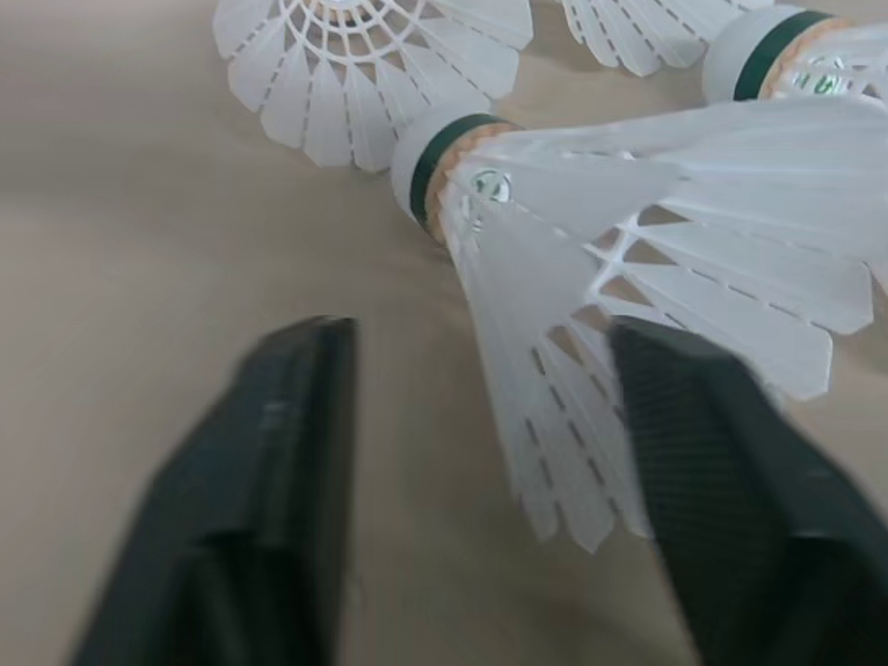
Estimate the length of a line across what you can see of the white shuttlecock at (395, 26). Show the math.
Physical span ≈ 7.1 cm
Endpoints: (214, 26), (531, 26)
Span in the image = 531 - 214 = 317 px
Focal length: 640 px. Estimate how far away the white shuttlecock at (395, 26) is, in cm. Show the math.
Depth = focal length × physical span / span in the image = 640 × 7.1 / 317 = 14.3 cm
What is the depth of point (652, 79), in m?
0.154
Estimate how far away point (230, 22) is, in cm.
13.9
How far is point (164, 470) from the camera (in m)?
0.066
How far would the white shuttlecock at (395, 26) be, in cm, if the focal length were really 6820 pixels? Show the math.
Depth = focal length × physical span / span in the image = 6820 × 7.1 / 317 = 152.8 cm
